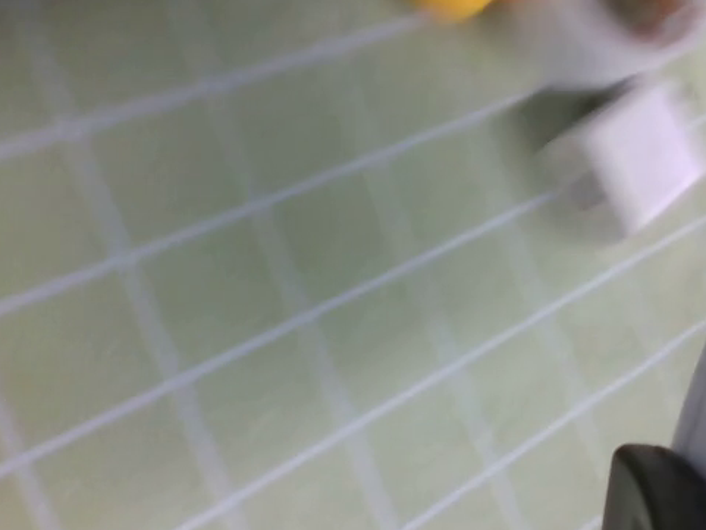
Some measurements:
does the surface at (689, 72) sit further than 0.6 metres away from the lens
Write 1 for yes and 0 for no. 0
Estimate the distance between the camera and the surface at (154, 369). Somewhere near 0.266 metres.
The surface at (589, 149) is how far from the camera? 0.335 metres.
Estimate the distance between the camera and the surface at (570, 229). Its depth is about 0.355 metres.
